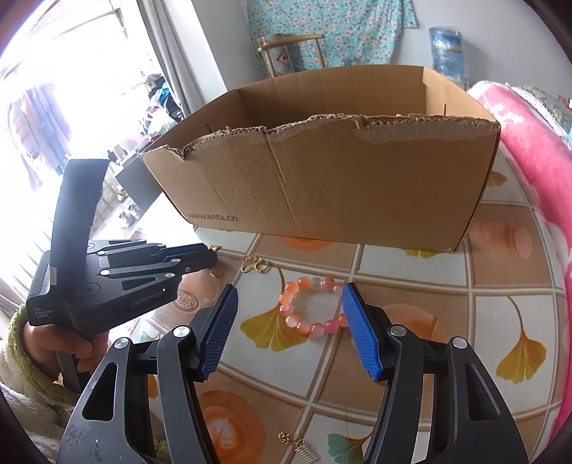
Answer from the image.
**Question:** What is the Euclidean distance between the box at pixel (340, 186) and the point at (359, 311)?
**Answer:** roughly 8.6cm

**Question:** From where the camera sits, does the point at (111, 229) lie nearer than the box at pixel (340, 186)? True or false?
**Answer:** false

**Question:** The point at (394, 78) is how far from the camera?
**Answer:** roughly 21.8cm

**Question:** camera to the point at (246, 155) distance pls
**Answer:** roughly 14.3cm

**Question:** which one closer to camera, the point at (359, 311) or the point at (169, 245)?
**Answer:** the point at (359, 311)

